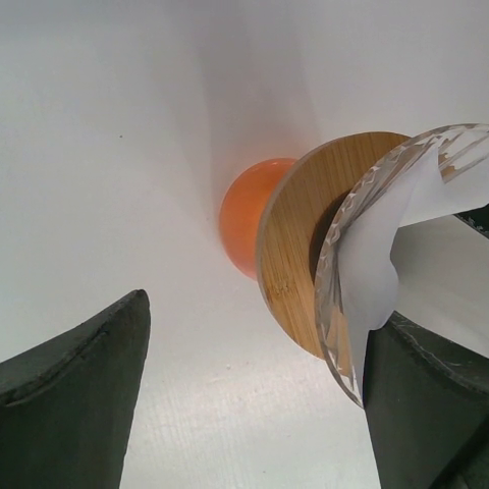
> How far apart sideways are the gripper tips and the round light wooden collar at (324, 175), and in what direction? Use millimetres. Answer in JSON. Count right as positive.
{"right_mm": 30}
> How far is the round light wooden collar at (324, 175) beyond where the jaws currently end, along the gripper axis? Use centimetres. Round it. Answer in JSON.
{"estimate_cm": 5}
